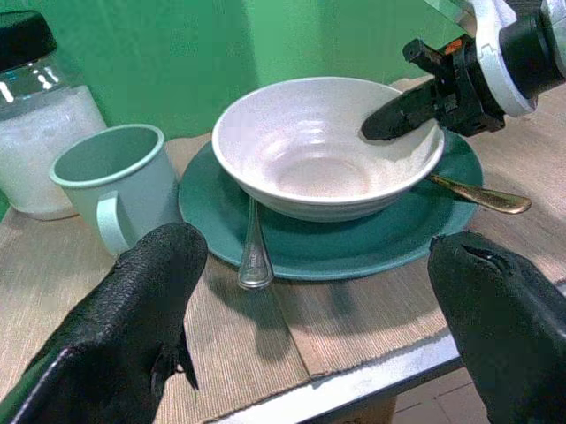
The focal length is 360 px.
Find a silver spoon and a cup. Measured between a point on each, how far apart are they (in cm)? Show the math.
Silver spoon: pixel (498, 200), depth ≈ 22.2 cm
Cup: pixel (117, 176), depth ≈ 22.7 cm
Gap across the image ≈ 23.7 cm
Depth gap = 22.7 - 22.2 = 0.5 cm
Distance = √(gap across the image² + depth gap²) = √(23.7² + 0.5²) = 23.7 cm
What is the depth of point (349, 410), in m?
0.190
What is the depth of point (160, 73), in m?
0.379
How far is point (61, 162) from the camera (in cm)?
26.2
